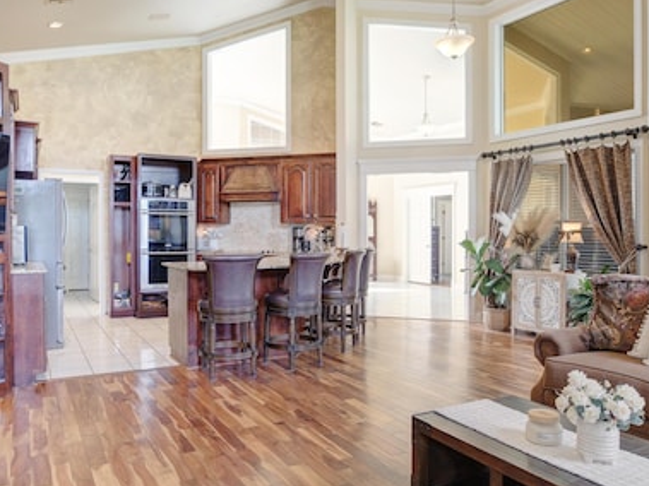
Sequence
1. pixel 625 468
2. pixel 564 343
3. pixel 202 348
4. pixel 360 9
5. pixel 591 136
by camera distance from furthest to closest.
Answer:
pixel 360 9
pixel 591 136
pixel 202 348
pixel 564 343
pixel 625 468

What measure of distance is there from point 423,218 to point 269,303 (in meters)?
8.09

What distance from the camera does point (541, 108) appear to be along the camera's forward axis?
23.1ft

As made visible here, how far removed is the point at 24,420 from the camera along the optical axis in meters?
3.50

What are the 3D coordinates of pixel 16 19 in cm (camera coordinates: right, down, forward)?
(-381, -276, 625)

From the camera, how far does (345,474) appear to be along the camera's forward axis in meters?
2.82

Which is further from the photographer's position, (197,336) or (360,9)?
(360,9)

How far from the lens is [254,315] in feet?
15.2

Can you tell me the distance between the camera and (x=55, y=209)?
19.0 feet

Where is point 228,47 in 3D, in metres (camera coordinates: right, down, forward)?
(-1.52, -3.09, 8.24)

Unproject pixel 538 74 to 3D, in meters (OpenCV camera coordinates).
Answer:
(2.76, -2.20, 7.13)

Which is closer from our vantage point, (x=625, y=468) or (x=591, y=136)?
(x=625, y=468)

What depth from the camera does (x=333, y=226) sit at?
305 inches

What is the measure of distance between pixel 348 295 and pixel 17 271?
316 centimetres

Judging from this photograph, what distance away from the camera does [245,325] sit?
5239mm

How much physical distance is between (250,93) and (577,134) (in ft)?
15.1

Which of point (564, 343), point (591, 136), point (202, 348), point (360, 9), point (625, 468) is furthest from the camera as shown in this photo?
point (360, 9)

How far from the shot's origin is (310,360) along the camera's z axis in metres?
5.28

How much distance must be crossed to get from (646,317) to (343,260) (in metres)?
2.85

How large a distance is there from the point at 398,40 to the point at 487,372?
493 cm

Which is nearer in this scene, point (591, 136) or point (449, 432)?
point (449, 432)

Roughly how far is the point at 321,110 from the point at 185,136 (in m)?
2.22

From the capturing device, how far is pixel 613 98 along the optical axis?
20.8 feet
